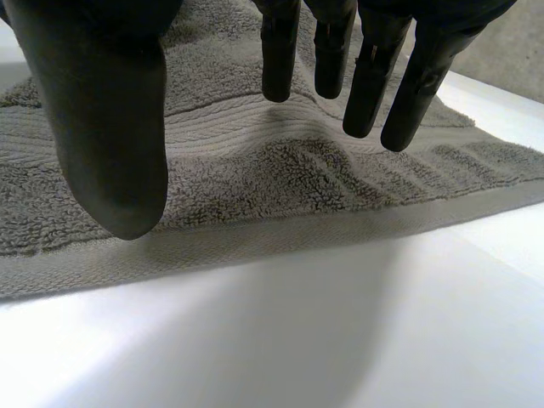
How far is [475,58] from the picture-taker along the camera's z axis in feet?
1.925

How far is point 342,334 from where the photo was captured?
0.165m

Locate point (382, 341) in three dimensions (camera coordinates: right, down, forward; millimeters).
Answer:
(56, 70, 166)

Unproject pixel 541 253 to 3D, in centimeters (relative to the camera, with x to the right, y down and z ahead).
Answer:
(18.1, 3.5, 22.0)

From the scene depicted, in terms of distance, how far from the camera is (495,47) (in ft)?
1.849

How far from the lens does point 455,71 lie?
2.016 ft

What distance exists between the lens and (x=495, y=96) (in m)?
0.511

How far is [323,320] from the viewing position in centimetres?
16.9

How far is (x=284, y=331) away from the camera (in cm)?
16.2

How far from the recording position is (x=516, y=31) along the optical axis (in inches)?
21.24

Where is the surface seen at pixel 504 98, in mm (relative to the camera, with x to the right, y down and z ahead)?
(370, -162, 520)

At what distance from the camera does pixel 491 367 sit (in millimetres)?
161
